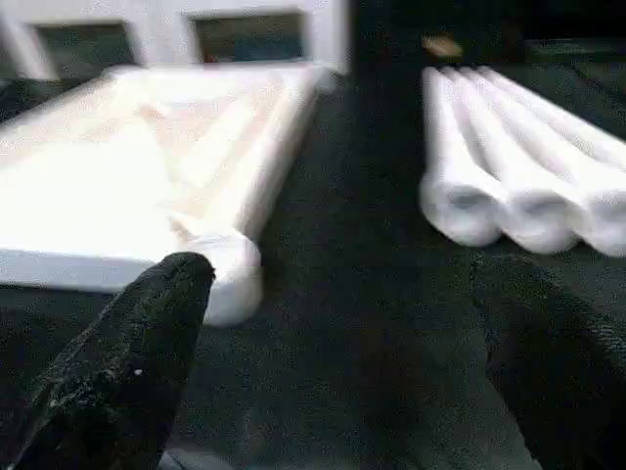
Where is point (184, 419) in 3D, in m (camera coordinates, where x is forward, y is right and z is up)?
(0.208, -0.069, -0.097)

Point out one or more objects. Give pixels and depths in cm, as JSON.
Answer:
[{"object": "round corner socket", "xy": [231, 264], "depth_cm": 26.5}]

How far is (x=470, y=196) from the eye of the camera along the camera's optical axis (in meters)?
0.307

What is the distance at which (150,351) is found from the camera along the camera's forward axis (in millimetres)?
69

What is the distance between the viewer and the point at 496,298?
9.2 cm

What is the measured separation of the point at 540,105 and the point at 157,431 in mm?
490

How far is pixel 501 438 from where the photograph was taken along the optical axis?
0.608 feet

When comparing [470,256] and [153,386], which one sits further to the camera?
[470,256]

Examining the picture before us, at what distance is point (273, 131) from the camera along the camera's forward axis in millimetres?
443

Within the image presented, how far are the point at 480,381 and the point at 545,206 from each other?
0.154 meters

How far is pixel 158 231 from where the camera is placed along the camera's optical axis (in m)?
0.307

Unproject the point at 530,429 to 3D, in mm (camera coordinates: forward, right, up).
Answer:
(81, 45, -40)

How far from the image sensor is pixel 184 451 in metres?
0.193

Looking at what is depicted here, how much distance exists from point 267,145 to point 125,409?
0.369m

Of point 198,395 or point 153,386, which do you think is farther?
point 198,395

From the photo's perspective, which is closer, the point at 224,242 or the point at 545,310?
the point at 545,310

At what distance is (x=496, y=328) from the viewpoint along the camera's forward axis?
0.298 ft

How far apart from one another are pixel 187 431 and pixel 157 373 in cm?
15.6
